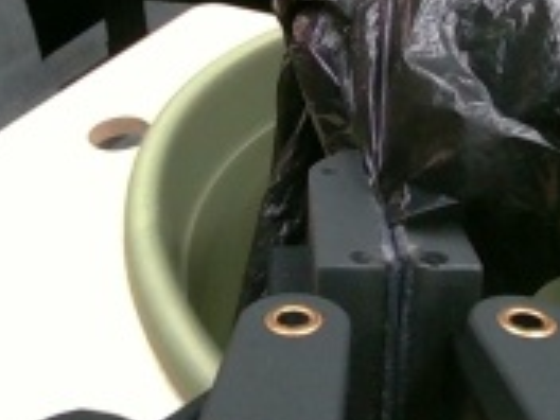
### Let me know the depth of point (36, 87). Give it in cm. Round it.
185 centimetres

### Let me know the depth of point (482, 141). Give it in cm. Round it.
8 centimetres

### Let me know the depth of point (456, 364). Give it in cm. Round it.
8 centimetres

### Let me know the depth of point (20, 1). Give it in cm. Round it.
230 centimetres

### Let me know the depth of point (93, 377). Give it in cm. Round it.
36 centimetres

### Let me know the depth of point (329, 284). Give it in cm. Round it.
8 centimetres

